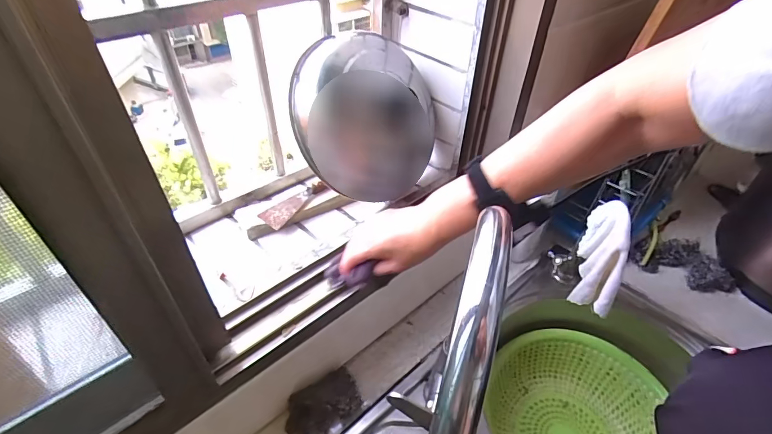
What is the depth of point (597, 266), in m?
0.542
